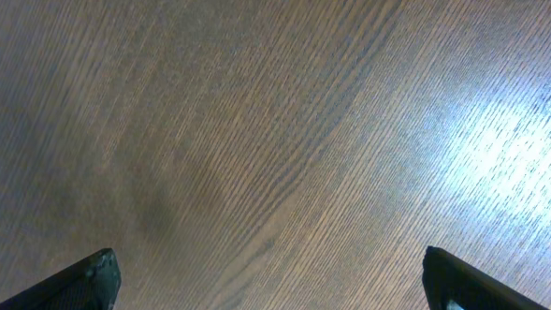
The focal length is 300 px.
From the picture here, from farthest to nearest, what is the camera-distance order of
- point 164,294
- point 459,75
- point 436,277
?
point 164,294 > point 459,75 > point 436,277

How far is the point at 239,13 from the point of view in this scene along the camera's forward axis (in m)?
0.200

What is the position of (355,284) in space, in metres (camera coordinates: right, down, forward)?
(0.055, 0.090, 0.213)

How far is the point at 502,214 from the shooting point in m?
0.203

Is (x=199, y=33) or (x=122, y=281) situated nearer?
(x=199, y=33)

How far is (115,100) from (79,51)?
4.4cm

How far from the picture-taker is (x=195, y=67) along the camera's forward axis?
205 mm

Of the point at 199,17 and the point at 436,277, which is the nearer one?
the point at 436,277

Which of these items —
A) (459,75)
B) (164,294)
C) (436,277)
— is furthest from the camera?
(164,294)

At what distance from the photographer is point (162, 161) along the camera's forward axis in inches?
8.38

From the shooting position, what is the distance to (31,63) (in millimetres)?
212

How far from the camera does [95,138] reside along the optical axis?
21.4 centimetres

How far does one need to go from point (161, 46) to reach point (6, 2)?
4.76 inches

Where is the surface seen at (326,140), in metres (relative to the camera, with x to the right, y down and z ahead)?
(0.034, -0.010, 0.205)

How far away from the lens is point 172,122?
0.688 ft

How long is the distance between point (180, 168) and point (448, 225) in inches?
7.35

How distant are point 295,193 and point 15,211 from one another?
0.704 ft

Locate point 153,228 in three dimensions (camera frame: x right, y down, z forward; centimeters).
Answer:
(-8.9, 5.3, 21.8)

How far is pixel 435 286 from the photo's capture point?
8.8 centimetres

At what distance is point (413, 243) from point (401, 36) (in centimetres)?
13.7

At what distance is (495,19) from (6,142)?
349 millimetres

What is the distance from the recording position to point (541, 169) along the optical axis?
0.651 ft
